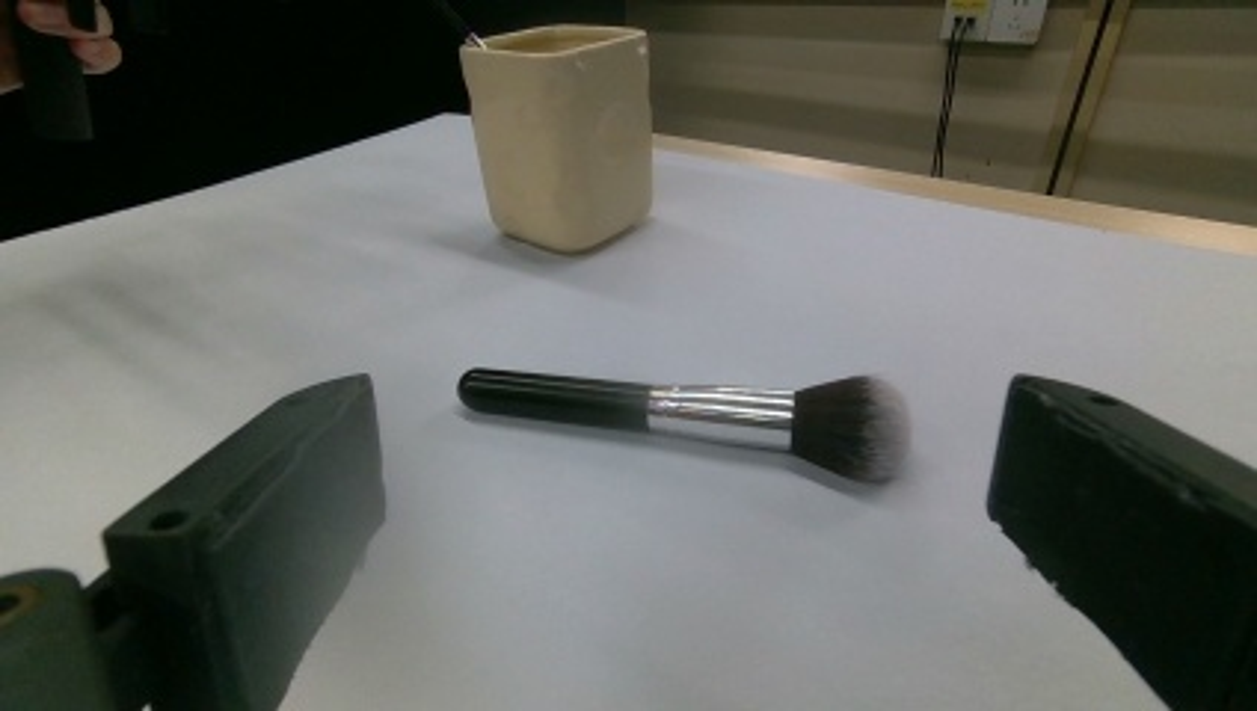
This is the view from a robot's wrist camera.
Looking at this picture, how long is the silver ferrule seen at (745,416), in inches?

about 1.9 inches

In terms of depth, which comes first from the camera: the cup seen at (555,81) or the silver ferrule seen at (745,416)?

the silver ferrule

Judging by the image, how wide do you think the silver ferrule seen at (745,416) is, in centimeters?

about 1.8 centimeters

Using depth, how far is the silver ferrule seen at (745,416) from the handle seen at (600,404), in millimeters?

about 53 millimeters

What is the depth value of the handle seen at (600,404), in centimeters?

about 23.8 centimeters

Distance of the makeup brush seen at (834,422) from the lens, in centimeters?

about 20.9 centimeters

